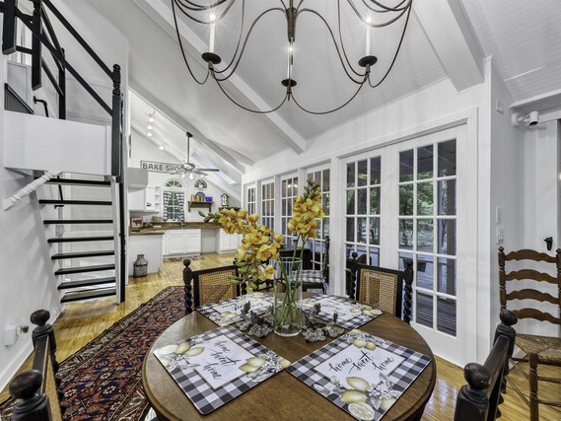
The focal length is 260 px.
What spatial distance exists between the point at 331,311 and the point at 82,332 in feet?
8.74

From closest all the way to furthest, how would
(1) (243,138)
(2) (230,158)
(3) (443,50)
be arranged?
(3) (443,50) → (1) (243,138) → (2) (230,158)

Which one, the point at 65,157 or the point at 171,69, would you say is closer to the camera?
the point at 65,157

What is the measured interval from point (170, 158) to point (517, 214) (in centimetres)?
804

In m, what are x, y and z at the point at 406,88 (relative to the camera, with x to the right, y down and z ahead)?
(1.11, -1.08, 2.25)

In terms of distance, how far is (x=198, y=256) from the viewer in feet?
23.5

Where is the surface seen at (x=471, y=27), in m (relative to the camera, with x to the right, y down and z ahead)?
(1.31, -1.25, 1.72)

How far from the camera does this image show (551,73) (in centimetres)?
170

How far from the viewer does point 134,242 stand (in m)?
4.94

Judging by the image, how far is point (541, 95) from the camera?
184cm

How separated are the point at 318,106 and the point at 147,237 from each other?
406 centimetres

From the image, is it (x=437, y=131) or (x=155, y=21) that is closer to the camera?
(x=437, y=131)

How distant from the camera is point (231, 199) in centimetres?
865

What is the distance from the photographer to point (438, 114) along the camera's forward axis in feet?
6.78

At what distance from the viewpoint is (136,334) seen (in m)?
2.53

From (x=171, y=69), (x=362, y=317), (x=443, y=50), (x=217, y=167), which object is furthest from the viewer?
(x=217, y=167)

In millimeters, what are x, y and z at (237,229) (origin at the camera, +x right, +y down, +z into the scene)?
(-177, 77, 1069)

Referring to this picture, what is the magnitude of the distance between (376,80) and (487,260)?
1757 mm

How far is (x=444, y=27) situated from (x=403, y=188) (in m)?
1.24

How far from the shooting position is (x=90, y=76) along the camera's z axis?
149 inches

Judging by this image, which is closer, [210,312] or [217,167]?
[210,312]

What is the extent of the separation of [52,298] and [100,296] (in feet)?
1.41

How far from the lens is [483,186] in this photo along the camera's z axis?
5.89 ft
